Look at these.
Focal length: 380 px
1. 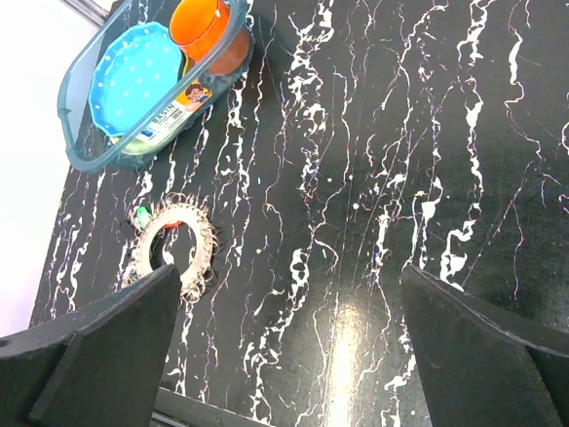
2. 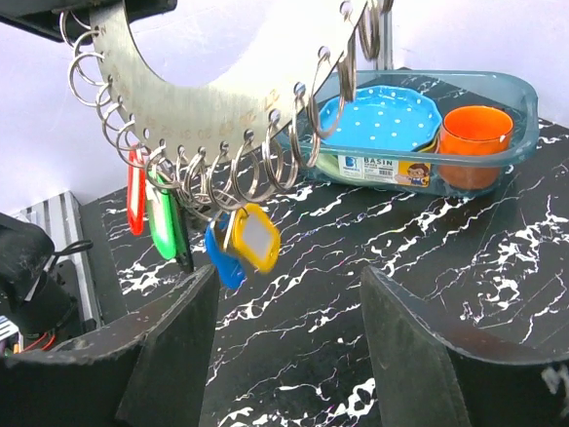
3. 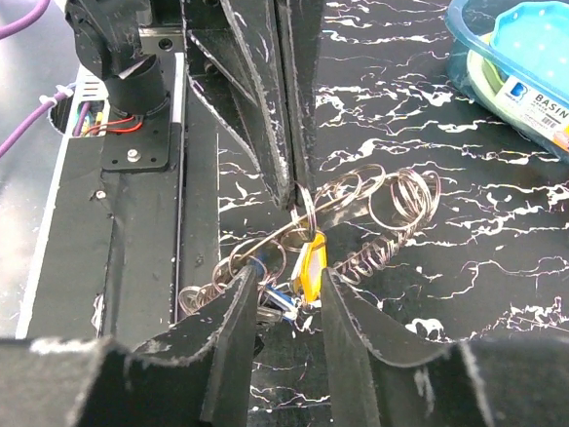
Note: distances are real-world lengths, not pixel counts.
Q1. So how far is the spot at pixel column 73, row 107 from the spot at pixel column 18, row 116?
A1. ~60 mm

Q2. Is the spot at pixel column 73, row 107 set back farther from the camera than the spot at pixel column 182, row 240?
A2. Yes.

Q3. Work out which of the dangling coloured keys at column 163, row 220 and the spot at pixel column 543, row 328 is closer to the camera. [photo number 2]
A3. the dangling coloured keys at column 163, row 220

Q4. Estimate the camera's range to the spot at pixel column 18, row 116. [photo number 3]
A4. 450 mm, roughly.

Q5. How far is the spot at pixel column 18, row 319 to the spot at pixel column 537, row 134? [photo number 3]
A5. It's about 586 mm.

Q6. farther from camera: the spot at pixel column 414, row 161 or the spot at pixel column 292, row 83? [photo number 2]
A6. Farther: the spot at pixel column 414, row 161

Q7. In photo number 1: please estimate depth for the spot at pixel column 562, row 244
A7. Approximately 328 mm.

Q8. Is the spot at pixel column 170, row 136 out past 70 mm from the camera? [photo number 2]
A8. Yes.

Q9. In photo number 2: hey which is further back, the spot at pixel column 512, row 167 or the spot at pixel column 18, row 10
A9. The more distant is the spot at pixel column 512, row 167.

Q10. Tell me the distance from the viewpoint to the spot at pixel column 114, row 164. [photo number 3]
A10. Roughly 410 mm.

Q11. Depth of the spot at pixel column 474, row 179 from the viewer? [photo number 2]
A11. It's 485 mm away.

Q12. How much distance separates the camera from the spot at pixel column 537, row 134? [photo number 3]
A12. It's about 458 mm away.

